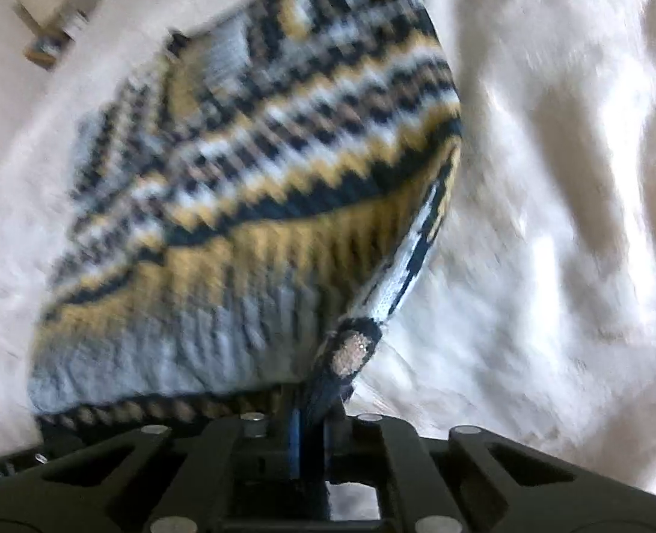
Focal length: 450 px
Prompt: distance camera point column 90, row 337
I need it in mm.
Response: 285 mm.

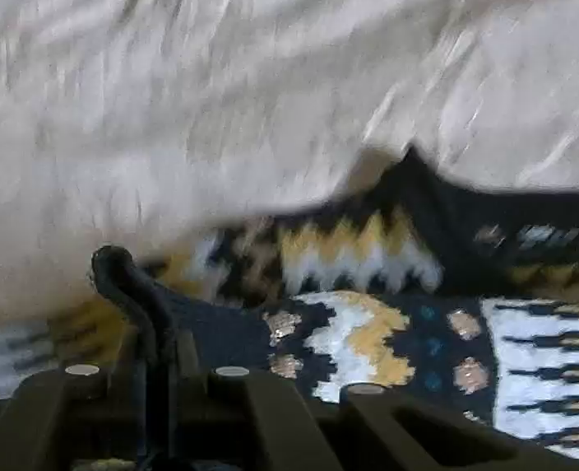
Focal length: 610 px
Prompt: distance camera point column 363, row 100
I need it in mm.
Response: 316 mm.

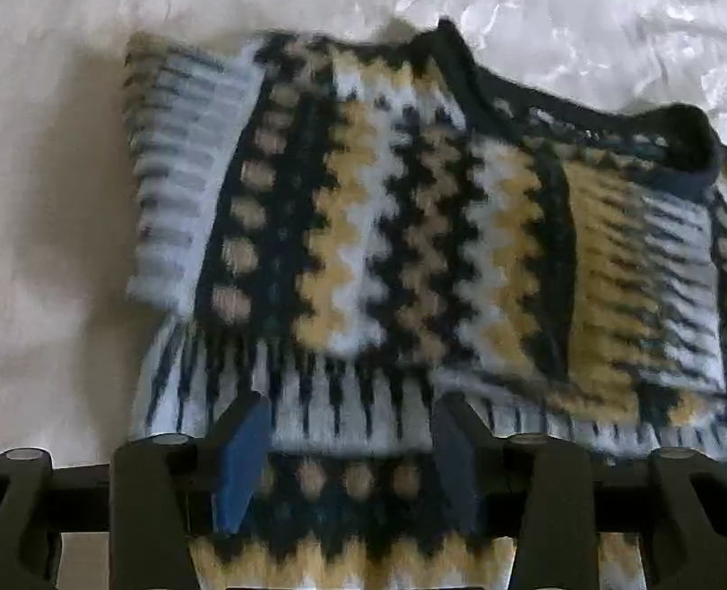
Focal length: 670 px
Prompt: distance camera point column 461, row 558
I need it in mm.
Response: 210 mm.

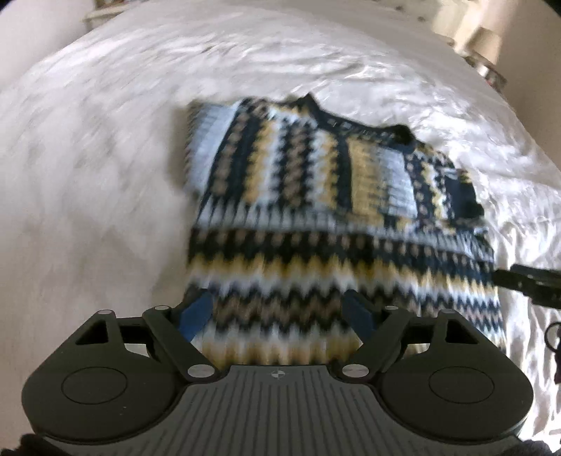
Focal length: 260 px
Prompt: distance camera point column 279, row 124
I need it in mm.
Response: 299 mm.

